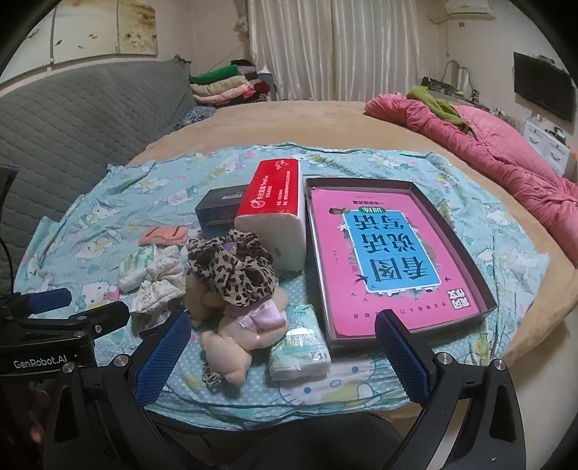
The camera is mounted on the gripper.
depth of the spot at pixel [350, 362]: 18.8 cm
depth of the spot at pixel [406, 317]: 21.4 cm
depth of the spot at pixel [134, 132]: 80.4 cm
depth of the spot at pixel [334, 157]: 56.6 cm
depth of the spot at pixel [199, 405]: 17.5 cm
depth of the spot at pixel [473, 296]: 21.8 cm
